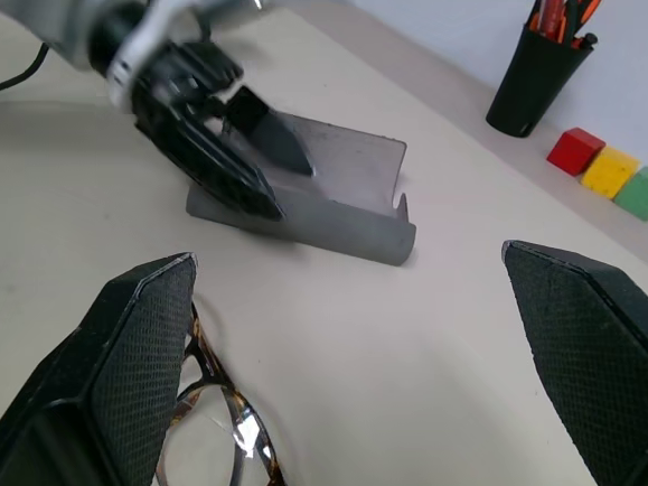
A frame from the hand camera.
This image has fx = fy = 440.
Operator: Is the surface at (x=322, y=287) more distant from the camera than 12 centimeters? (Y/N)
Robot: Y
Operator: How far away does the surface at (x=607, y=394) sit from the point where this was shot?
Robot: approximately 6.9 centimeters
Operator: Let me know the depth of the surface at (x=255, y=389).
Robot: approximately 21.4 centimeters
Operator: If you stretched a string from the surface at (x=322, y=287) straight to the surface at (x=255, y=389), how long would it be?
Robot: approximately 8.4 centimeters
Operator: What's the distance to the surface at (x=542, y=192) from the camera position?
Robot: approximately 47.2 centimeters
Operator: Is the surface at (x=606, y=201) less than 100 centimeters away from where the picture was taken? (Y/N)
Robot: Y
